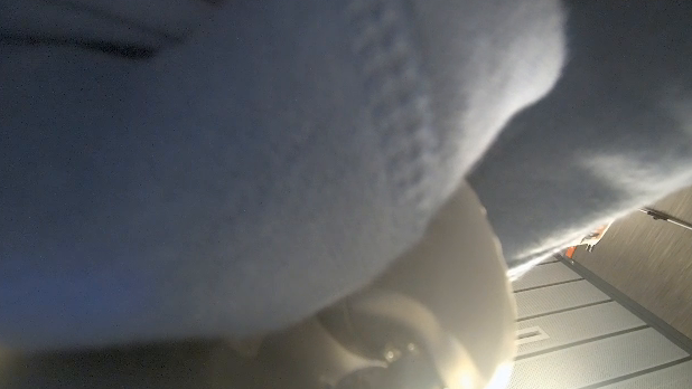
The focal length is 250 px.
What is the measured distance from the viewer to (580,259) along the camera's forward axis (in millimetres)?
2032

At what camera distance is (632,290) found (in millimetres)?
1764

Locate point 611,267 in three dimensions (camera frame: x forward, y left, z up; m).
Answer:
(1.857, -1.933, -0.496)

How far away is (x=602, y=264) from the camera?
1900 millimetres

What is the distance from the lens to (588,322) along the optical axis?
167.2cm

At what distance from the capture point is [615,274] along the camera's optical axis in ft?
6.046

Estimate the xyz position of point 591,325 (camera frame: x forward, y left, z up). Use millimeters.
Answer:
(1653, -1600, -795)

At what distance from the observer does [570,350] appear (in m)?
1.511

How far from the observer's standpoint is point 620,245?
1813 mm

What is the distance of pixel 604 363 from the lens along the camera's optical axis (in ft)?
4.781

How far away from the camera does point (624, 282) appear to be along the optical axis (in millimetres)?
1798
